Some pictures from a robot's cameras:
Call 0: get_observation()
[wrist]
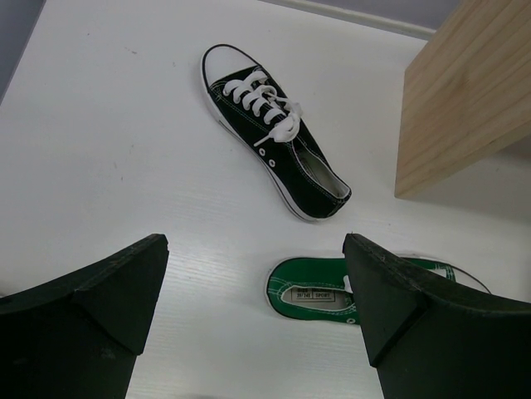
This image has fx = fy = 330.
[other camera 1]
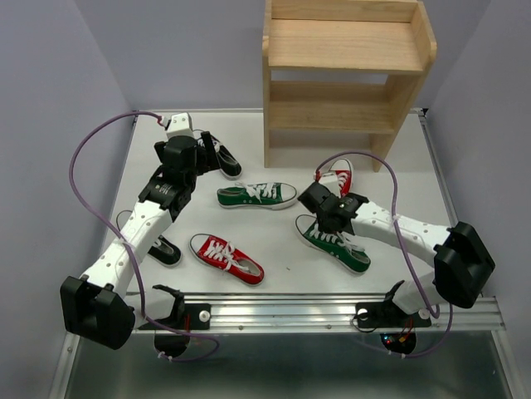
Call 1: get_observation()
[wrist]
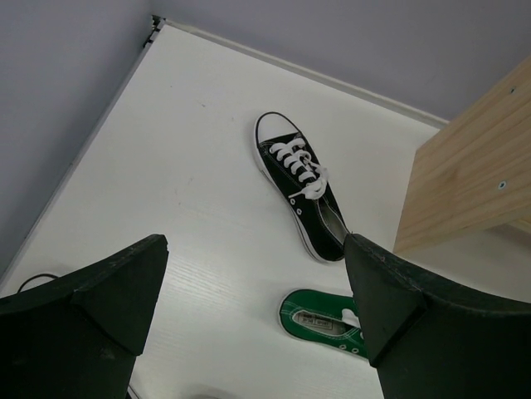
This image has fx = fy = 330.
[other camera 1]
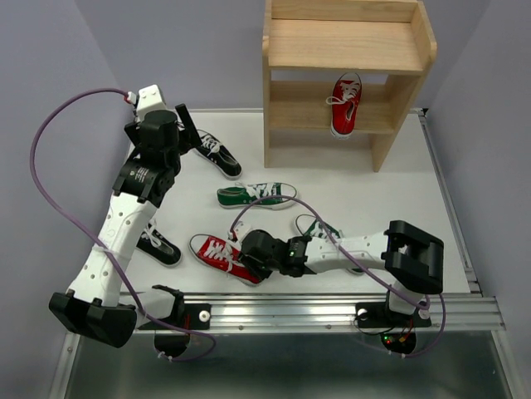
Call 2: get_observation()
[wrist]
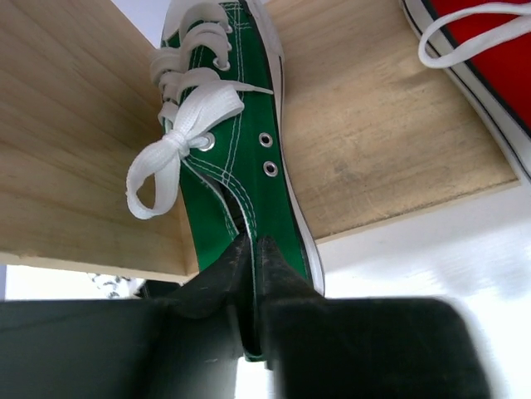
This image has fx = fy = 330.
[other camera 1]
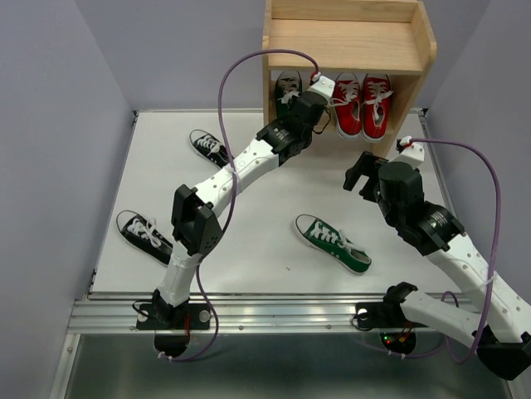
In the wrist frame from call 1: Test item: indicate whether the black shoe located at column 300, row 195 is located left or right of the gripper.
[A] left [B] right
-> [B] right
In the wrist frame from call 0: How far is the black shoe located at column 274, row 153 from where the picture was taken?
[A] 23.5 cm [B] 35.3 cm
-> [B] 35.3 cm
